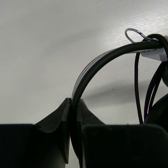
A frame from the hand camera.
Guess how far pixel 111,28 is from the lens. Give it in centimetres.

29.7 centimetres

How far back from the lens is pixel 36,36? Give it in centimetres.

32.1 centimetres

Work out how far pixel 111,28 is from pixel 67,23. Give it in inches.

3.9 inches

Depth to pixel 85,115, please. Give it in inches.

3.7 inches

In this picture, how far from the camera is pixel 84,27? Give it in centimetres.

30.5 centimetres

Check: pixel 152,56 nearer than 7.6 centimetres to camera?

nope

